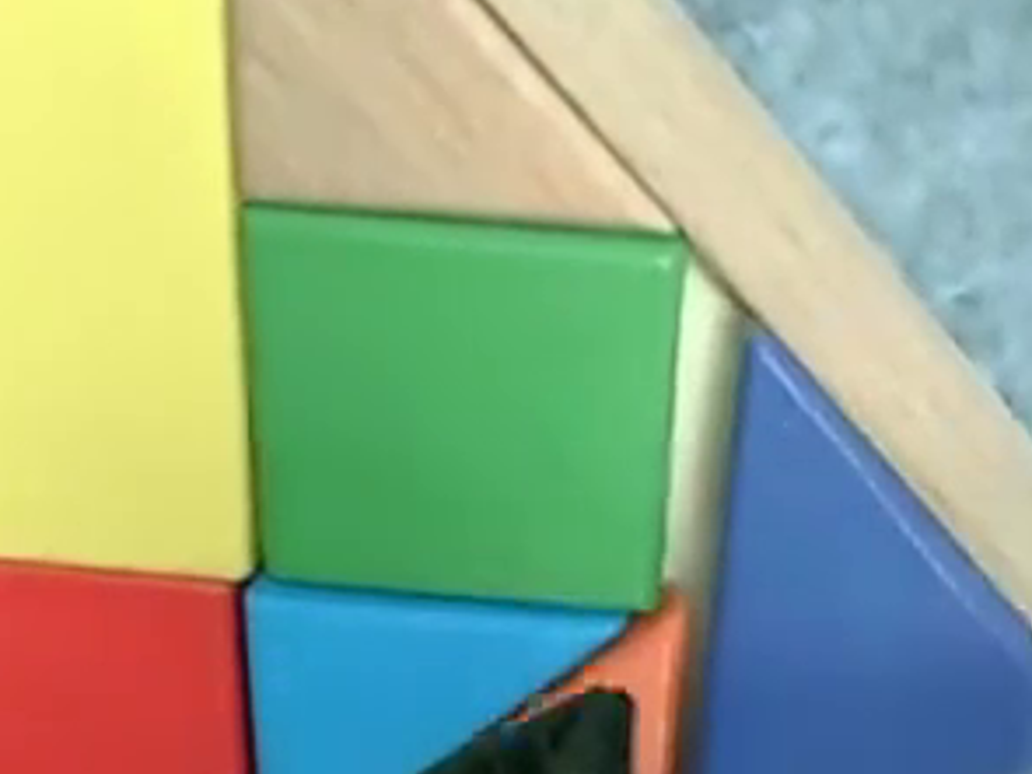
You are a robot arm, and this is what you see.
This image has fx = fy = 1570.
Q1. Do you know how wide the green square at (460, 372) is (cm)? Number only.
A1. 3.5

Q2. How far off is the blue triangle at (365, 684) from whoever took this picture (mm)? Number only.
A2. 145

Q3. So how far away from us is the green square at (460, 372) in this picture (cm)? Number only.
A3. 13.1

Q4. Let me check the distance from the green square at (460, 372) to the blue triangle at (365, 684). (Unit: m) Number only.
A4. 0.033

